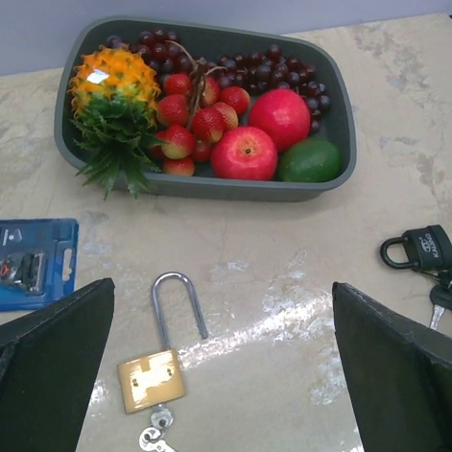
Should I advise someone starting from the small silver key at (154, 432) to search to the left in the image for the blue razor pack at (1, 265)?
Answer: yes
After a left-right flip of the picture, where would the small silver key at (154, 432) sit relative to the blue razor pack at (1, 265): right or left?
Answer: left
